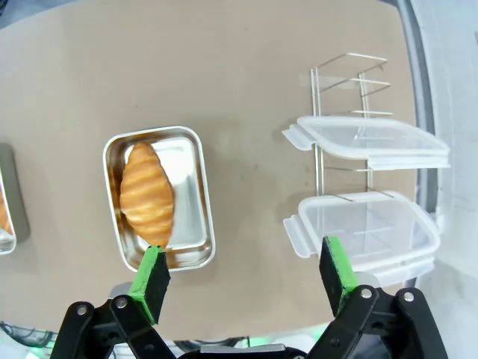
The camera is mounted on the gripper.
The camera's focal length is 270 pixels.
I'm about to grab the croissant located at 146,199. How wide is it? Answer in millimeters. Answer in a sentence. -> The breadth of the croissant located at 146,199 is about 70 millimeters.
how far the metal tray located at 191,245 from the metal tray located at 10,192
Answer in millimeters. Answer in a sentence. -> Measured in 3D, the distance from the metal tray located at 191,245 to the metal tray located at 10,192 is 322 millimeters.
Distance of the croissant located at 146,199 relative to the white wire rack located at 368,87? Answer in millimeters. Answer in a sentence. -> The estimated distance from the croissant located at 146,199 to the white wire rack located at 368,87 is 382 millimeters.
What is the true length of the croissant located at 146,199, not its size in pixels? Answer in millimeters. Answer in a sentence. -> Measured along its longest side, the croissant located at 146,199 is about 127 millimeters.
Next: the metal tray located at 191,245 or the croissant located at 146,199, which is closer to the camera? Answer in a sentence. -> In the depth comparison of the metal tray located at 191,245 and the croissant located at 146,199, the closer one is the croissant.
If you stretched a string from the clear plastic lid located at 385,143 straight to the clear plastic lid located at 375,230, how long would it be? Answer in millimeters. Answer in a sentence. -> The vector from the clear plastic lid located at 385,143 to the clear plastic lid located at 375,230 has a length of 122 millimeters.
